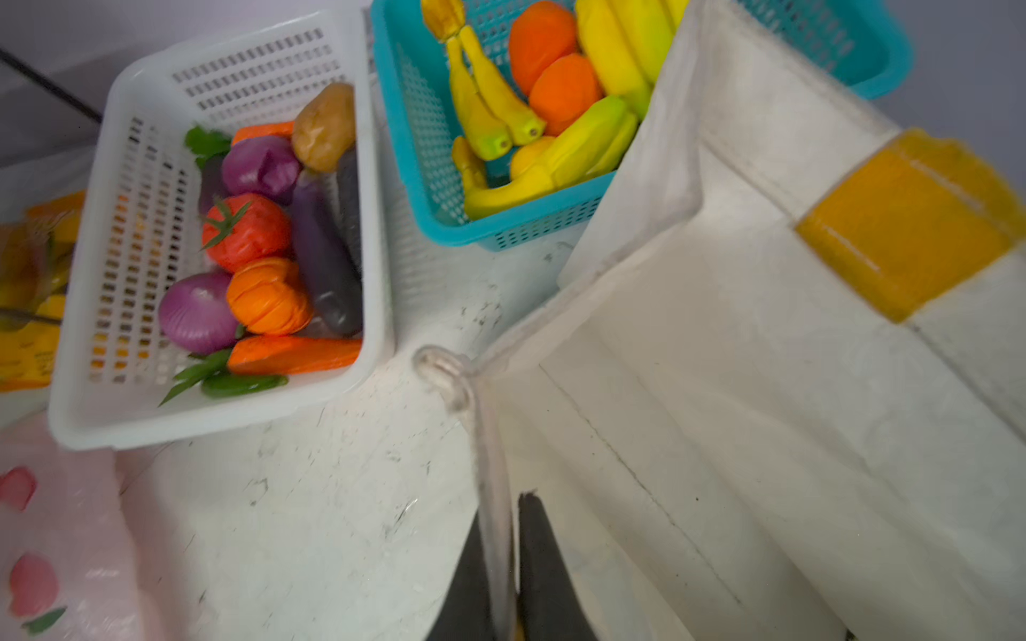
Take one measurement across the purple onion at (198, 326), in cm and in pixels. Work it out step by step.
True size ≈ 6.7 cm
Edge pixels: (191, 276), (203, 354)
Size in pixels = √((203 - 191)² + (354 - 276)²) = 79 px
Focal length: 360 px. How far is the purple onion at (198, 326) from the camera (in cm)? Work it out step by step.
Depth = focal length × true size / size in pixels = 360 × 6.7 / 79 = 30.5 cm
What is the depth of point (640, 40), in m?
0.283
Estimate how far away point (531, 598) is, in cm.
6.2
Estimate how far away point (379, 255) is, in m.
0.256
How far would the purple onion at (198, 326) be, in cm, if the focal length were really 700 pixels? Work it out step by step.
Depth = focal length × true size / size in pixels = 700 × 6.7 / 79 = 59.4 cm
